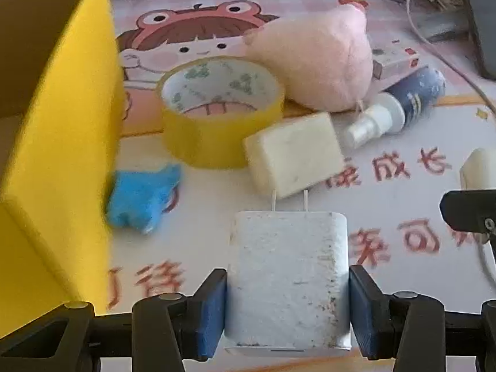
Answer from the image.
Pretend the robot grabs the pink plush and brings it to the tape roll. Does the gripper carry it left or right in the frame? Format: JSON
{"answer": "left"}
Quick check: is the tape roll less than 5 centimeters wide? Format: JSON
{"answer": false}
